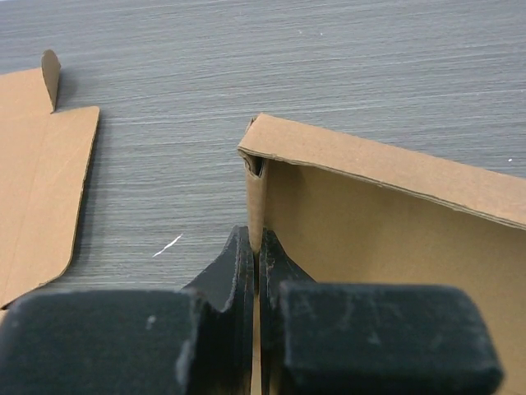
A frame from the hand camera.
fingertips to the cardboard at (x=44, y=143) along approach axis ... 5.4 inches
lateral gap to the cardboard at (x=44, y=143) ... left: 7.4 inches
